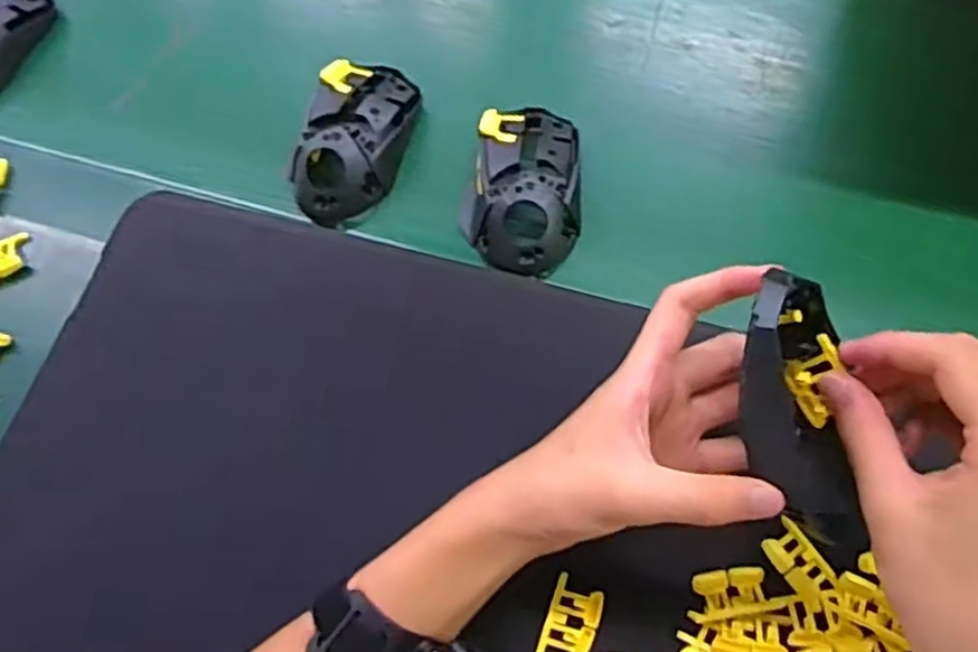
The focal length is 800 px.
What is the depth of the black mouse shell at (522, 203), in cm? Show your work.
Edges: (527, 107), (527, 276)
True size ≈ 10.5 cm
Size in the image = 276 − 107 = 169 px
Depth = focal length × true size / size in the image = 800 × 10.5 / 169 = 49.7 cm
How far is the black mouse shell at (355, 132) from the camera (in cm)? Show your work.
Edges: (378, 65), (324, 227)
True size ≈ 11.1 cm
Size in the image = √((378 − 324)² + (227 − 65)²) = 171 px
Depth = focal length × true size / size in the image = 800 × 11.1 / 171 = 51.9 cm
